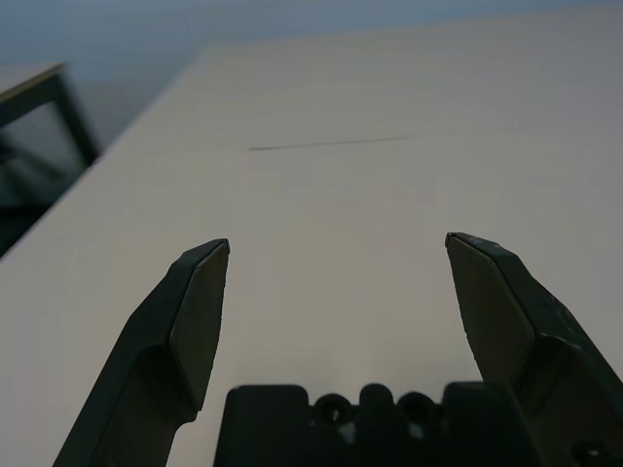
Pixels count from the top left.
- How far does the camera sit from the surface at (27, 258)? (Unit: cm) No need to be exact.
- That's 33 cm.
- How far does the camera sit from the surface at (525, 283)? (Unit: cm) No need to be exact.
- That's 9 cm.
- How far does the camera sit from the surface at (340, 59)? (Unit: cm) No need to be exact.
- That's 75 cm.
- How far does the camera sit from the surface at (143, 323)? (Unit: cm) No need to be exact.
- That's 8 cm.
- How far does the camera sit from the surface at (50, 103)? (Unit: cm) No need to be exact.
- That's 103 cm.
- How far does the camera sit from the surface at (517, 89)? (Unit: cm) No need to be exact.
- That's 54 cm.
